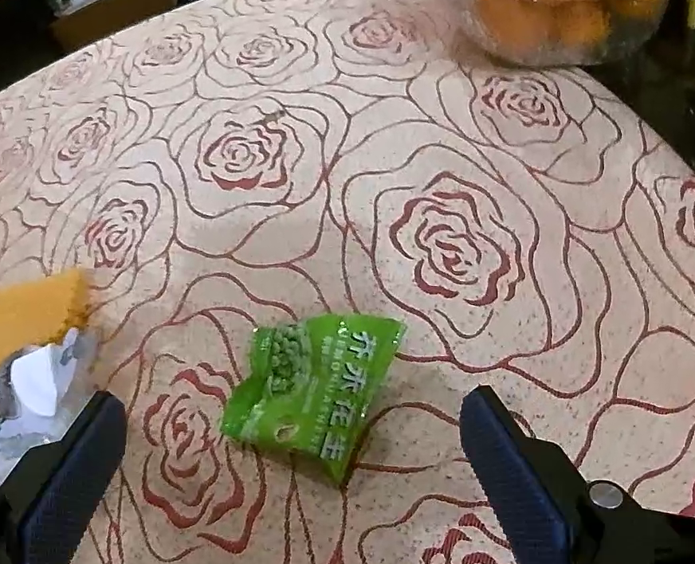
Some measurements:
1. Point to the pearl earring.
not found
2. Would you say the rose-patterned peach tablecloth at (457, 192) lies more than 20 inches from where the camera is? True or false?
false
3. What is the distance between the camera and the crumpled green snack packet?
approx. 6.7 inches
4. How far into the scene is the point at (406, 385), counting from the camera?
approx. 7.3 inches
5. Measure how far the point at (134, 235) and the point at (249, 272) are from each other.
approx. 3.4 inches
